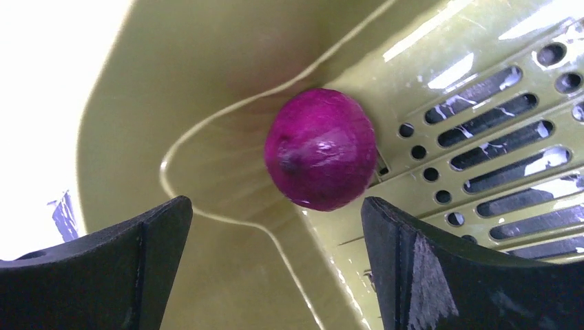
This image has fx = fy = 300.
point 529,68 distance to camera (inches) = 5.8
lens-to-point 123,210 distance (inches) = 5.7
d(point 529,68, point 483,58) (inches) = 0.8
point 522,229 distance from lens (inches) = 6.7
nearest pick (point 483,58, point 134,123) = point 134,123
